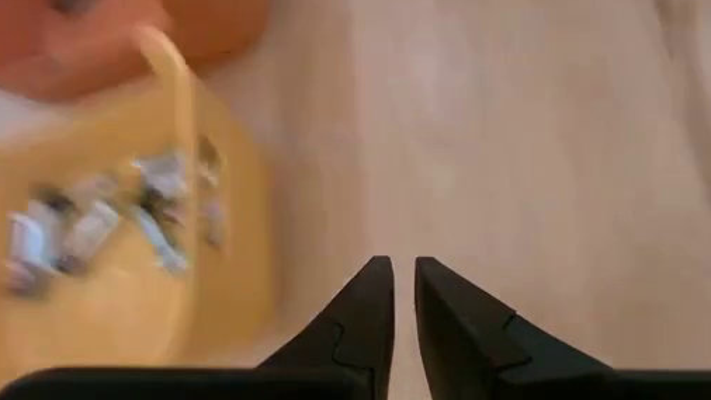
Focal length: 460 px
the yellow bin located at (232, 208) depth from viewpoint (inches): 7.9
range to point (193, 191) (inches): 6.6
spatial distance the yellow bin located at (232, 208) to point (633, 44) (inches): 7.4
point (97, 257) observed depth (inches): 10.3
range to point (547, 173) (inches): 7.5
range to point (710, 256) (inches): 6.4
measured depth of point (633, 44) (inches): 7.5
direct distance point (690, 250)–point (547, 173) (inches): 2.3
